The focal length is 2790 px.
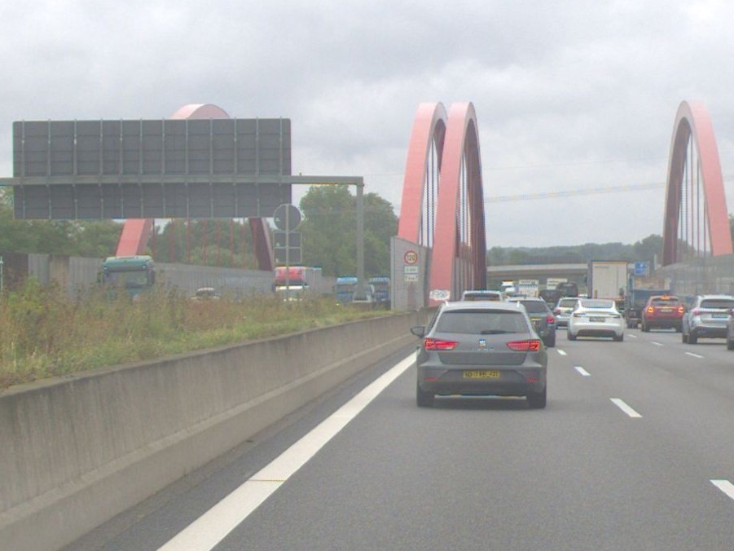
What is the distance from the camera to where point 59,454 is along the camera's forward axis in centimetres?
1597

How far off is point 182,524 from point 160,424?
2359mm

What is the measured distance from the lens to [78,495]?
1635 cm

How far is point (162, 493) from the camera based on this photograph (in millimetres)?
19696

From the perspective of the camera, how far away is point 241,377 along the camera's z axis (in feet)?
87.9

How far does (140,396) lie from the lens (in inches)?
774

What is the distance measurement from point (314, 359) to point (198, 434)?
13.6 m

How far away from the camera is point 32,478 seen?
14947mm

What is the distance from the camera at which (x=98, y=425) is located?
17.5 metres

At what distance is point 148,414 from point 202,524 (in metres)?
1.93

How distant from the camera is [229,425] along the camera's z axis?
2512 centimetres

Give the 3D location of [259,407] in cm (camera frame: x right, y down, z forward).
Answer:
(-108, 132, 2824)

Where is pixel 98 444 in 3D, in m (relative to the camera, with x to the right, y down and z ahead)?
(-1.66, 1.04, 17.41)

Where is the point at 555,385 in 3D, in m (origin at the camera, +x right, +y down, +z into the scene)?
(2.32, 1.35, 34.40)

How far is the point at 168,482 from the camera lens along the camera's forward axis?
2021cm
